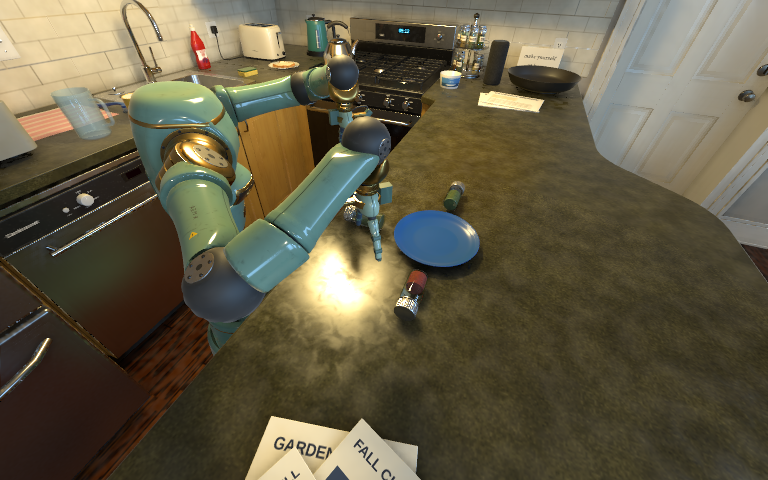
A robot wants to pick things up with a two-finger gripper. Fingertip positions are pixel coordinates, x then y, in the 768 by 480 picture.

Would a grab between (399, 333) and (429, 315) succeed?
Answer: No

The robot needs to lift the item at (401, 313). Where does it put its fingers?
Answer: [[390, 321], [421, 304]]

